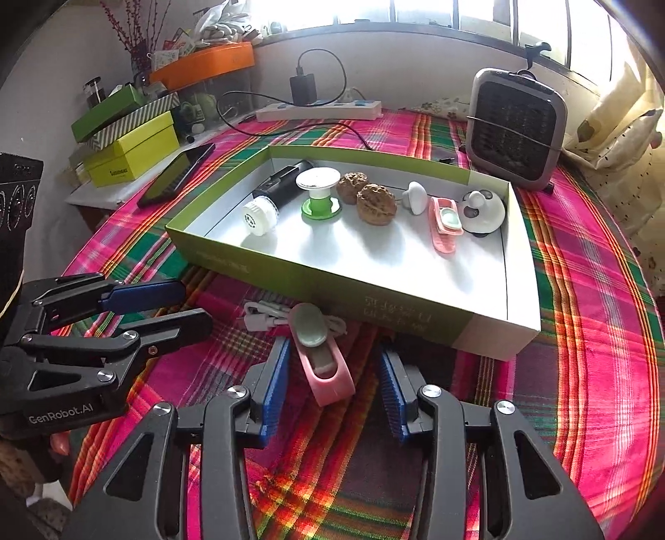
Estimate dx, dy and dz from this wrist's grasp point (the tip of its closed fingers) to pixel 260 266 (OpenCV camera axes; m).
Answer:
(-0.039, -0.043, 0.008)

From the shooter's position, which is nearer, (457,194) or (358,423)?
(358,423)

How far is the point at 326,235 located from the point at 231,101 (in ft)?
1.948

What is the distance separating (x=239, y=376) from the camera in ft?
0.411

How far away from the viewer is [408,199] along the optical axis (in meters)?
0.182

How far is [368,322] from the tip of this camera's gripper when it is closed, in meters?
0.024

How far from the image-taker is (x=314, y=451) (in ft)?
0.322

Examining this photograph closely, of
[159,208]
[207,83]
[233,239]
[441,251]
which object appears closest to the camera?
[441,251]

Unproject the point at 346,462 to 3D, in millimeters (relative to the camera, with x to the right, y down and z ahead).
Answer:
(7, 83, 94)

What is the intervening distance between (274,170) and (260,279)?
165 millimetres

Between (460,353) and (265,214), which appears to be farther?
(265,214)

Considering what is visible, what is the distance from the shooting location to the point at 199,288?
0.550 ft

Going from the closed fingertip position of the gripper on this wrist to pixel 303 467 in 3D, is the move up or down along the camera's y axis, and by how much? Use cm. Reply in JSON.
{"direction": "down", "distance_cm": 4.9}

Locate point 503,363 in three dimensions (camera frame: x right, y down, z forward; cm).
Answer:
(9.7, 4.7, 11.4)

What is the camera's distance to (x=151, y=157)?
388 millimetres

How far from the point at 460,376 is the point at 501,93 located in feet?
0.915

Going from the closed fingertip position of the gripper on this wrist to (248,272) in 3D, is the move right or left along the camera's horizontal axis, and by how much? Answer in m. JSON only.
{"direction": "left", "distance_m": 0.050}

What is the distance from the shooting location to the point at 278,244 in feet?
0.609

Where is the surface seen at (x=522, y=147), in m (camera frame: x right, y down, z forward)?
(0.209, -0.143, 0.191)

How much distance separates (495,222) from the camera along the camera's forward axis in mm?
166

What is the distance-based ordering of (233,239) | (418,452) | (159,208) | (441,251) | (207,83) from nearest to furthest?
(418,452) → (441,251) → (233,239) → (159,208) → (207,83)

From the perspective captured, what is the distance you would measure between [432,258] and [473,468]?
0.133 metres

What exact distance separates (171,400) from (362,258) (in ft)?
0.496

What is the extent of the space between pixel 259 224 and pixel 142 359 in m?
0.122

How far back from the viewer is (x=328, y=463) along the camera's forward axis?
0.094 m

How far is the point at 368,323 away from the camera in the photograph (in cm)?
14.0

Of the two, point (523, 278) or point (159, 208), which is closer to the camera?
point (523, 278)
